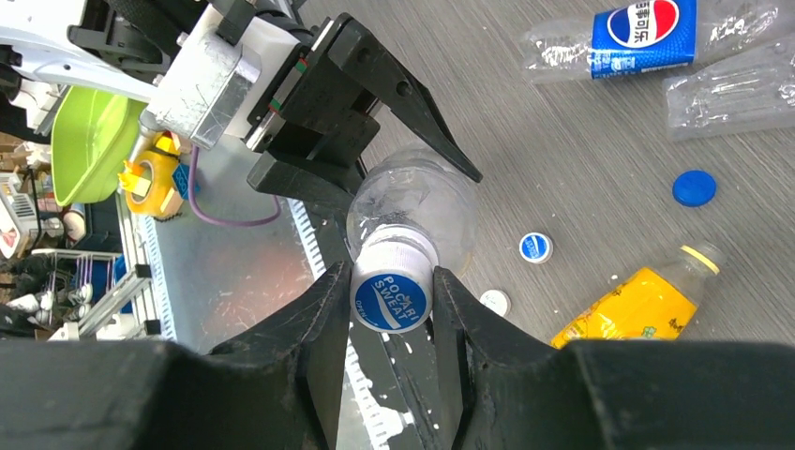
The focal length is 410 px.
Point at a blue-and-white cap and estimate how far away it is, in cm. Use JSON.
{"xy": [536, 243], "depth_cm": 39.8}
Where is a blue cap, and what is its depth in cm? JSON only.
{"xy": [694, 185], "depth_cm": 33.9}
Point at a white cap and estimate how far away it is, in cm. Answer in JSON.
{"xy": [398, 258], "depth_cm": 13.9}
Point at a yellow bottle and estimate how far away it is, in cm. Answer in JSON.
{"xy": [647, 309], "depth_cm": 31.2}
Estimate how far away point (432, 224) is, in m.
0.184
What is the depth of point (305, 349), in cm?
7.7
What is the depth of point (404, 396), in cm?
46.6
